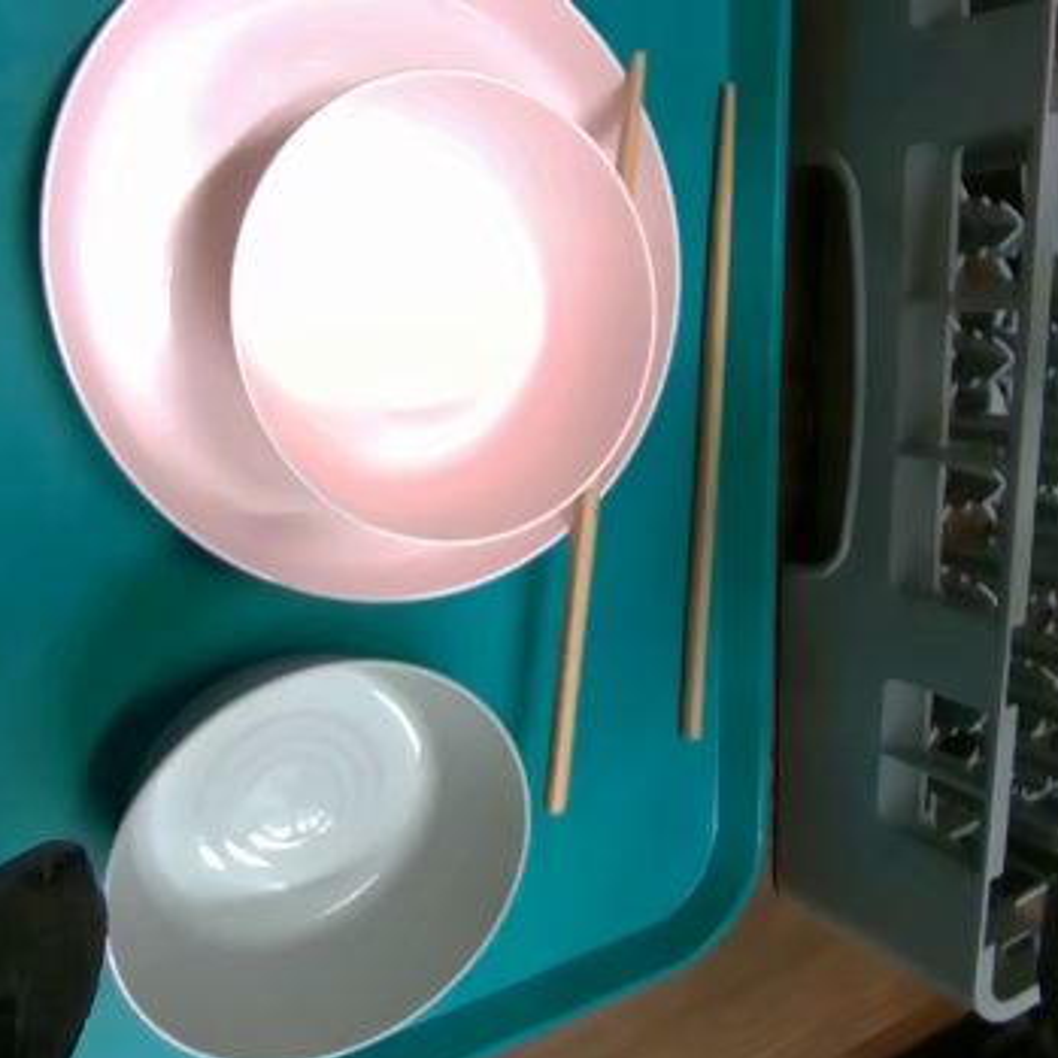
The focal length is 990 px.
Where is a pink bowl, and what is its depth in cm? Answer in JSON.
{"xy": [441, 277], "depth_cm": 29.5}
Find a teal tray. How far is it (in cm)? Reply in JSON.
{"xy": [4, 619], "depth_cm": 25.7}
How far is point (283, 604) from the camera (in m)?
0.30
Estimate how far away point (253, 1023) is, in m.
0.28
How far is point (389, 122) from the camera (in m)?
0.26
